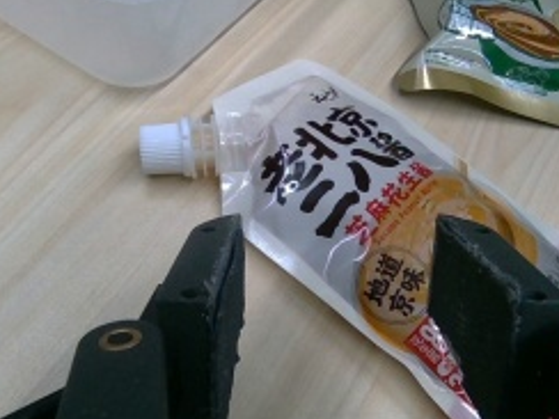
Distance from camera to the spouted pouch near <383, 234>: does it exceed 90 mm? Yes
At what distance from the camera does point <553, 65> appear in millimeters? 225 mm
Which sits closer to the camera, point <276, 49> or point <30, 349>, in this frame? Point <30, 349>
